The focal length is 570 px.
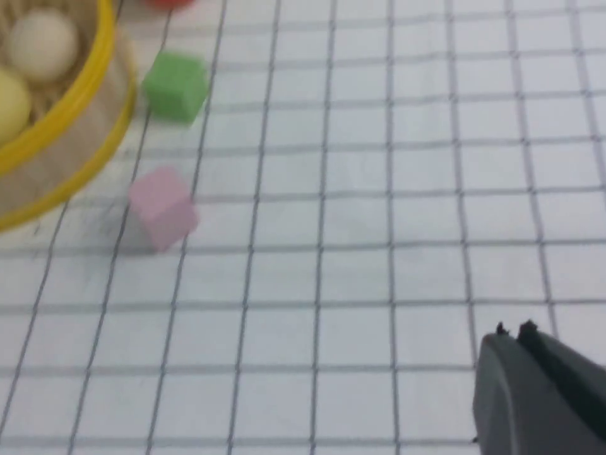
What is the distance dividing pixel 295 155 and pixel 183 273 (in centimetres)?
12.0

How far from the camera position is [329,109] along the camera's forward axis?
445mm

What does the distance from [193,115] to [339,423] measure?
0.256 meters

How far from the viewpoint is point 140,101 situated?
467 millimetres

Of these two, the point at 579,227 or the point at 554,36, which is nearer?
the point at 579,227

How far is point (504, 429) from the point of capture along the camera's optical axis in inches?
3.35

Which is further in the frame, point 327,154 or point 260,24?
point 260,24

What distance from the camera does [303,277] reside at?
379 mm

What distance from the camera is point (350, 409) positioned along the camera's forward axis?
333 mm

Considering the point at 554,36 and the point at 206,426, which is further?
the point at 554,36

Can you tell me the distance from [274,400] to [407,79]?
26.4 cm

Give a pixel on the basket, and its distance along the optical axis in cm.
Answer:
(29, 152), 37.9 cm

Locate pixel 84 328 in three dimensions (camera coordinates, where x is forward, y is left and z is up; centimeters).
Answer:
(37.4, 14.4, -6.7)

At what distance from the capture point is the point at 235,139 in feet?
1.442

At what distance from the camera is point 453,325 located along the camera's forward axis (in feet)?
1.160

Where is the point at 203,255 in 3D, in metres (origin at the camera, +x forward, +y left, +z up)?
(0.394, 0.069, -0.019)

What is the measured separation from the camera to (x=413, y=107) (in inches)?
17.27

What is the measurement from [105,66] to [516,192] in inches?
11.85
